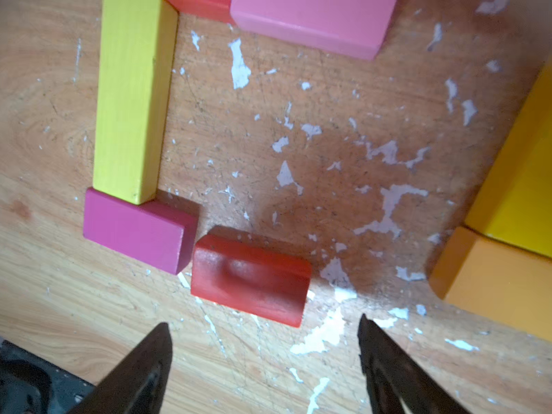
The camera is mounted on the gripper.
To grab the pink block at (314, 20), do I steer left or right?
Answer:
Right
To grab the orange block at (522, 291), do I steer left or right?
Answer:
Right
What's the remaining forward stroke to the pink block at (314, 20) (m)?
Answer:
0.044 m
